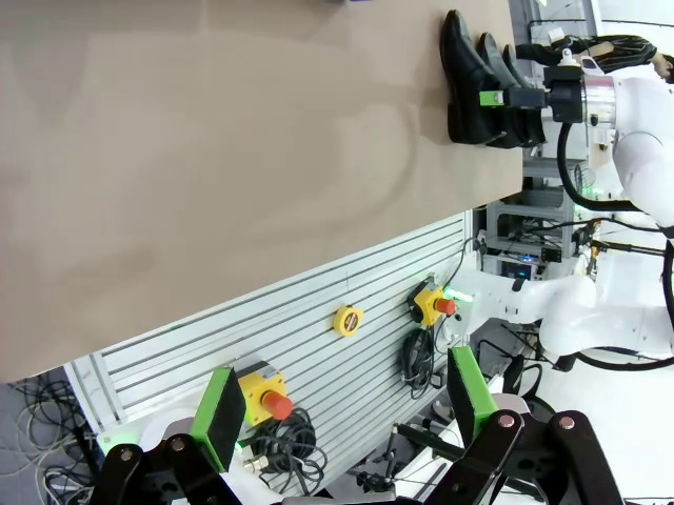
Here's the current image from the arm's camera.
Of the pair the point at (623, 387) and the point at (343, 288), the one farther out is the point at (623, 387).
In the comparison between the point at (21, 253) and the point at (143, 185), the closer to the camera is the point at (21, 253).
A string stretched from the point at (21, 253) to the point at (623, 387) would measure 148.3 inches.
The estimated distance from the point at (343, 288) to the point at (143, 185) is 19.1 inches.
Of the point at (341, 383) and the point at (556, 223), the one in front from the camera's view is the point at (341, 383).
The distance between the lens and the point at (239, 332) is 23.8 inches.
